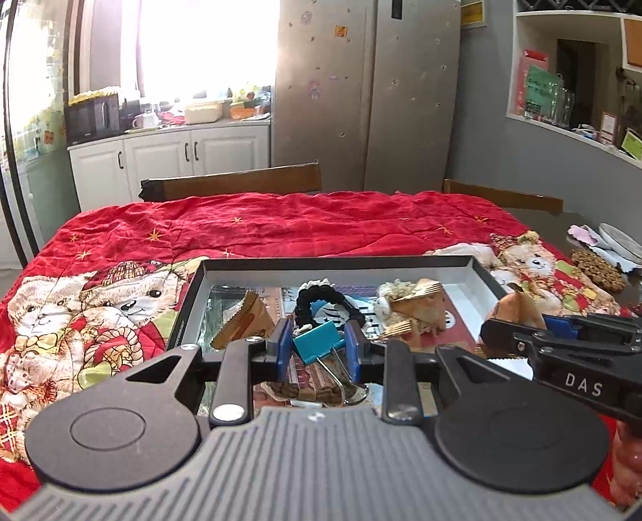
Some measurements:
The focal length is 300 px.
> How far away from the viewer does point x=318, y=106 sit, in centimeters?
Roughly 122.3 centimeters
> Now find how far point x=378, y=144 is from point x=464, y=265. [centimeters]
Roughly 115.4 centimeters
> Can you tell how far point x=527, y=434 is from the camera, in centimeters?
Roughly 4.3 centimeters
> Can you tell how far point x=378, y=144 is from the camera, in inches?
Roughly 53.1 inches
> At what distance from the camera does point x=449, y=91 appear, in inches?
Roughly 49.4 inches
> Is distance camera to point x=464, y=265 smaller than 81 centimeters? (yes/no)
Yes
